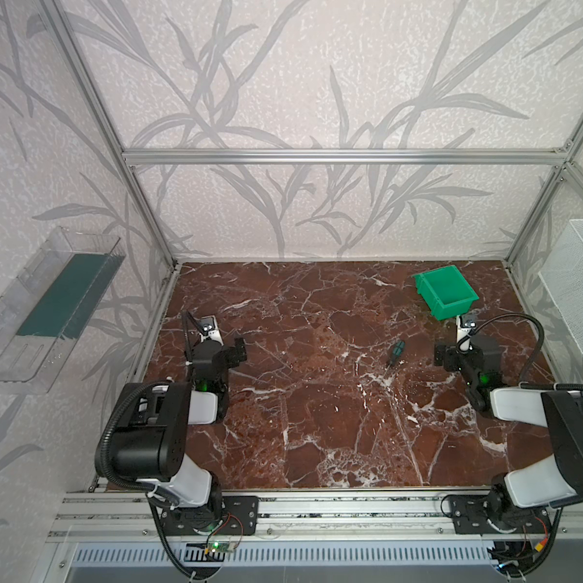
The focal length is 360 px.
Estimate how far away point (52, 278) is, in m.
0.746
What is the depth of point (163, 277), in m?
1.251
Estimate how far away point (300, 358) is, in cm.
99.9
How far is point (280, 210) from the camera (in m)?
1.125
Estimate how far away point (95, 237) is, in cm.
88.3
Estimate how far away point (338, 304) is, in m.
1.125
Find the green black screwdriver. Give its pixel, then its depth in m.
(400, 348), 0.997 m
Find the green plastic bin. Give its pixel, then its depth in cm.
(445, 291), 105.2 cm
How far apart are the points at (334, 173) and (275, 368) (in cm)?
57.7
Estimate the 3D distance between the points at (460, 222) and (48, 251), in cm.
111.1
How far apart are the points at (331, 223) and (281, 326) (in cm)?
37.4
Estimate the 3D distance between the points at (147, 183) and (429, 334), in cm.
93.0
